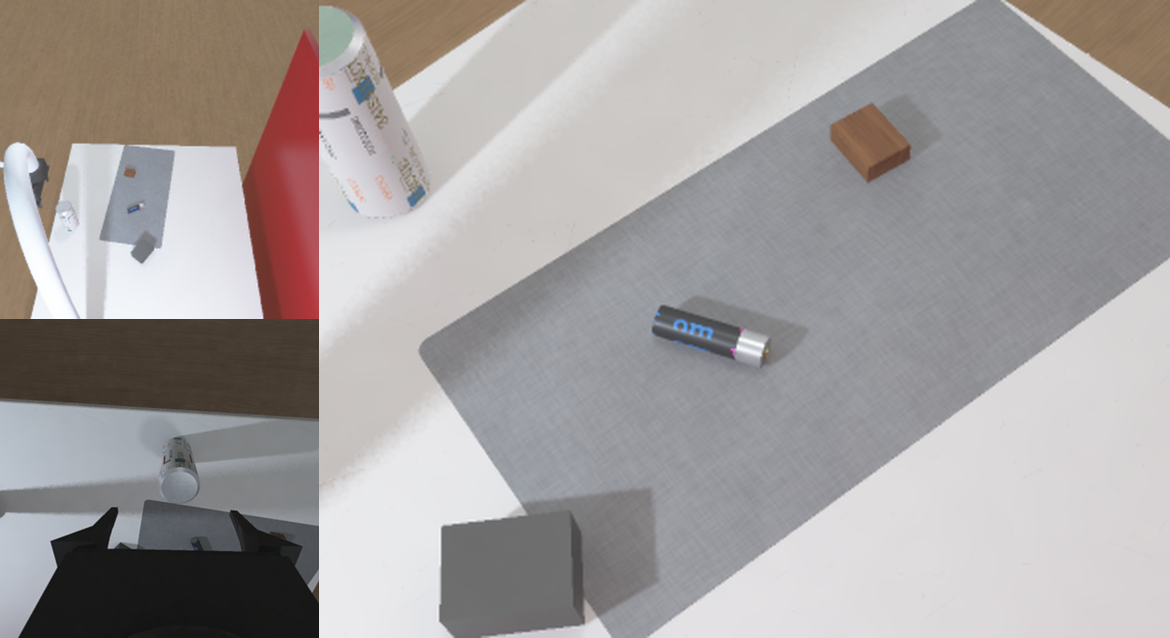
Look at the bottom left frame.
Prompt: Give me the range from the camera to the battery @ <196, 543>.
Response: 464 mm

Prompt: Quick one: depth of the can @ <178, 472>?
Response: 262 mm

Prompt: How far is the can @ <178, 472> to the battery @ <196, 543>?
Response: 257 mm

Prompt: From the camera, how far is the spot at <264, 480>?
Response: 410 mm

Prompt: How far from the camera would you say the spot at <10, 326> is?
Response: 1068 mm

